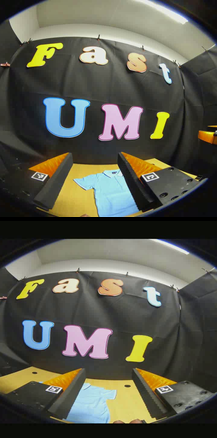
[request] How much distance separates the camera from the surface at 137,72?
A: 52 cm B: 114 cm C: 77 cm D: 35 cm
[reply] C
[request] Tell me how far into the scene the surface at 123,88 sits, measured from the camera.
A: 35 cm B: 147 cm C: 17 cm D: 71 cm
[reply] D
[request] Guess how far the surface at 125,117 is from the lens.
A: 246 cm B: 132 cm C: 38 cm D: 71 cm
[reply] D
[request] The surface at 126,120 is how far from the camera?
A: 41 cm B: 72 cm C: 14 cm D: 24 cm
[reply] B
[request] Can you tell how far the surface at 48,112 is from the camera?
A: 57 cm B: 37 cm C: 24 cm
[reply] A
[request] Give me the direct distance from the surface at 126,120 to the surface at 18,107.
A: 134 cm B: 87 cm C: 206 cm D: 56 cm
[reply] B
